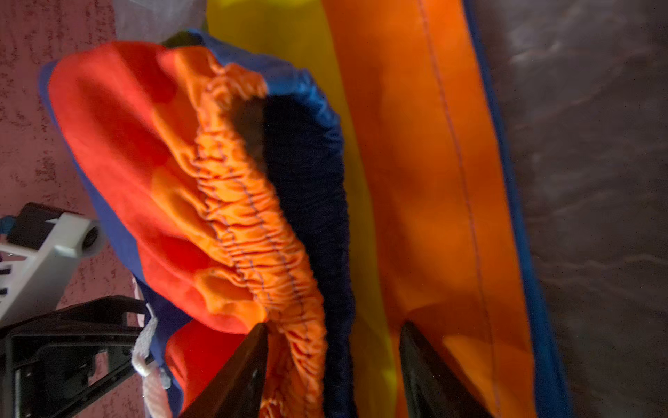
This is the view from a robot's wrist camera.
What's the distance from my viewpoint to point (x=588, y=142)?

62 millimeters.

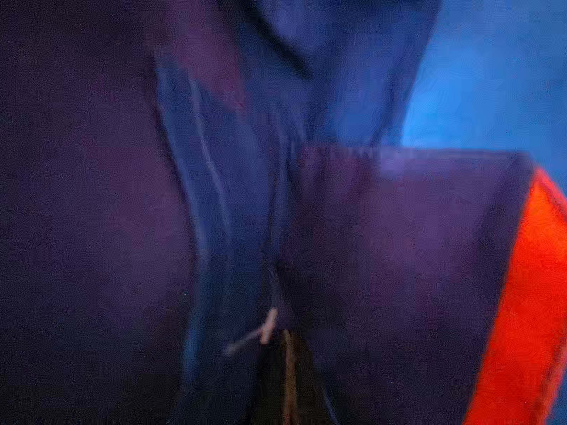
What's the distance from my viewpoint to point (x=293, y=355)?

79 millimeters.

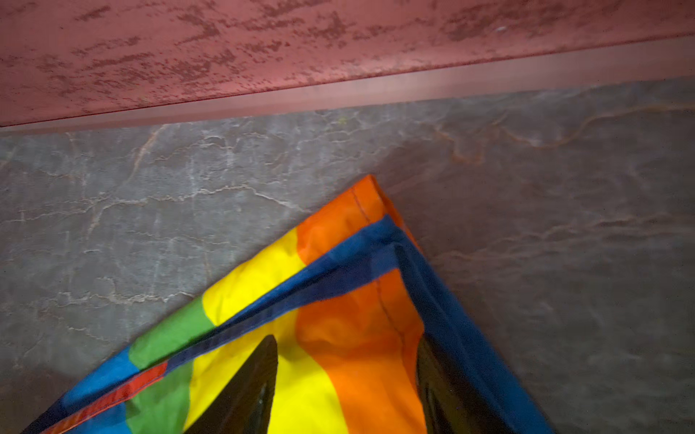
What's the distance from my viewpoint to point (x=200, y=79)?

194 millimeters.

